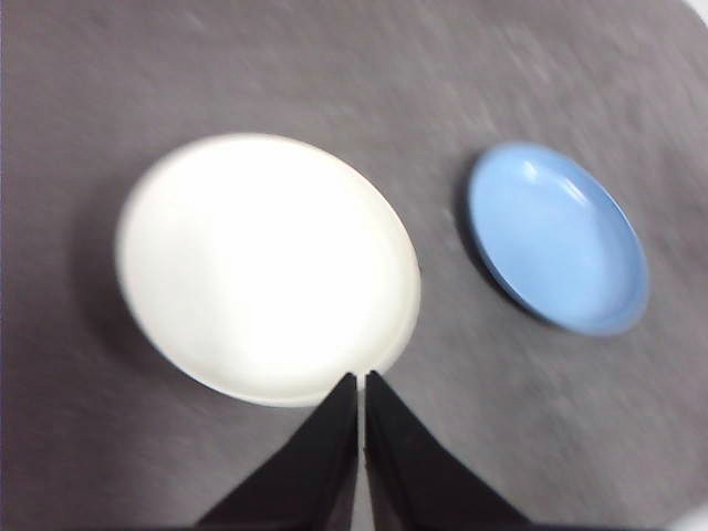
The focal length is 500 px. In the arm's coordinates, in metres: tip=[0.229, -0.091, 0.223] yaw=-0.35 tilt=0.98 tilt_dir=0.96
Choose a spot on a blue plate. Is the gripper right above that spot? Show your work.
Blue plate: at (559, 238)
Going straight down, the gripper lands at: (234, 505)
Gap right in the picture ≈ 0.281 m
Gap up in the picture ≈ 0.253 m
Picture right, in the arm's axes = (cos(yaw), sin(yaw)) = (cos(-0.35), sin(-0.35)) = (0.939, -0.343)
Picture up, in the arm's axes = (-sin(yaw), cos(yaw)) = (0.343, 0.939)
Move = gap right * picture right + gap up * picture up = 0.281 * (0.939, -0.343) + 0.253 * (0.343, 0.939) = (0.351, 0.141) m
New position = tip + move = (0.229, -0.091) + (0.351, 0.141) = (0.580, 0.050) m
Length of the move = sqrt(0.351^2 + 0.141^2) = 0.378 m
Lined up (within 0.02 m)? 0.378 >= 0.02, so no
